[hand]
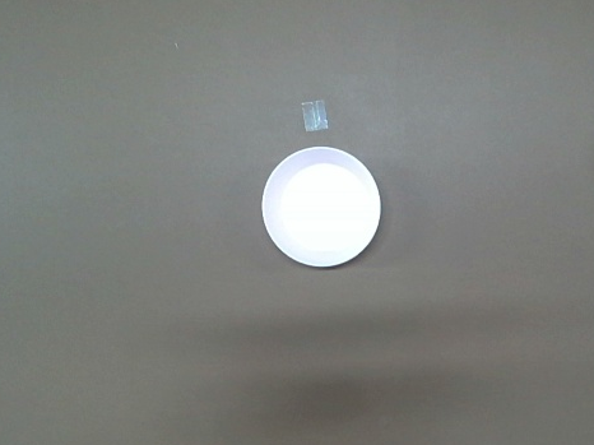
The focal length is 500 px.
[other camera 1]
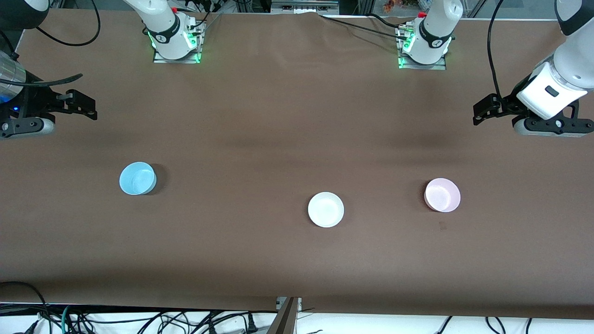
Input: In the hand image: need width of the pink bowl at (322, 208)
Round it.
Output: 12 cm
